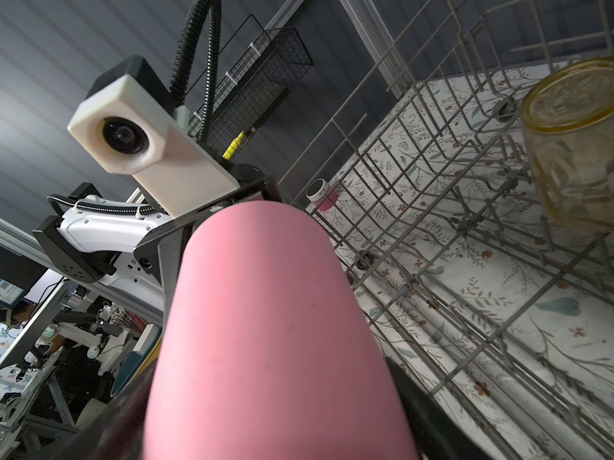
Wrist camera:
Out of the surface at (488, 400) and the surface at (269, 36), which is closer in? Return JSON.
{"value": "surface at (488, 400)"}
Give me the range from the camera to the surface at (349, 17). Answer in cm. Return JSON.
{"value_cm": 72}
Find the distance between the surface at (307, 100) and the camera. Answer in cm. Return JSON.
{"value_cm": 75}
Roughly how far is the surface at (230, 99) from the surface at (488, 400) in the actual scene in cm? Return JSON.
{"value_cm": 71}
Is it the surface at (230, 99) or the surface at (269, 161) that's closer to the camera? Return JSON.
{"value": "surface at (230, 99)"}
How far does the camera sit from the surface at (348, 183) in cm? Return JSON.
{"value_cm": 71}
